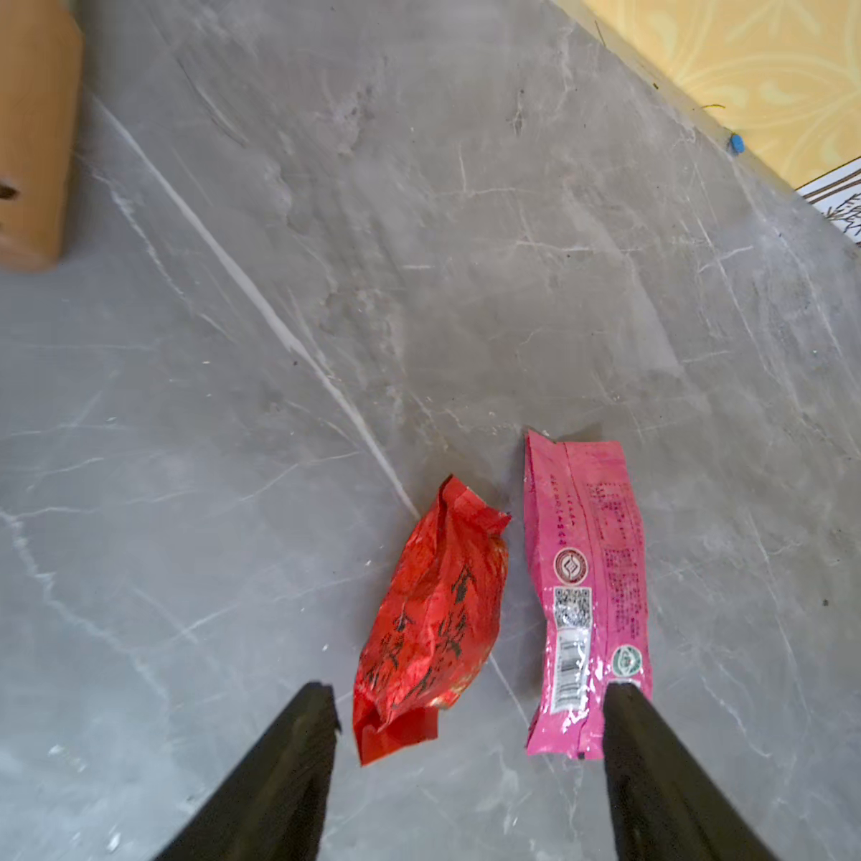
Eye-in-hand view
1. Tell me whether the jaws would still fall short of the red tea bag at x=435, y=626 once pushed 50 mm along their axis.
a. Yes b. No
a. Yes
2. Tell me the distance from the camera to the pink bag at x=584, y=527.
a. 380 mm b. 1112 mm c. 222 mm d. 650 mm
c. 222 mm
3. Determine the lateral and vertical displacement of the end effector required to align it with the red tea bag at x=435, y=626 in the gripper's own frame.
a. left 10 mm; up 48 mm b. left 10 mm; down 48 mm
b. left 10 mm; down 48 mm
